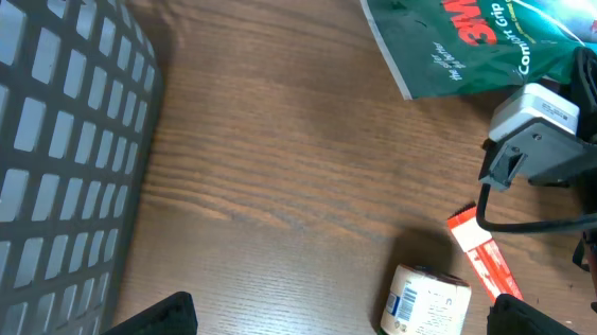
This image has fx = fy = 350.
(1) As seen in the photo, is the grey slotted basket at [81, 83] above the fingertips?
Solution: yes
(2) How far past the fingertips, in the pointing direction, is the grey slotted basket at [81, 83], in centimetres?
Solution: 13.9
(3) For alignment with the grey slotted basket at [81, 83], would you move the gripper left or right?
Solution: left
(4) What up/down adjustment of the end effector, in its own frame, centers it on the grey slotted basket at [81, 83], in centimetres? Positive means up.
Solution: 4.1
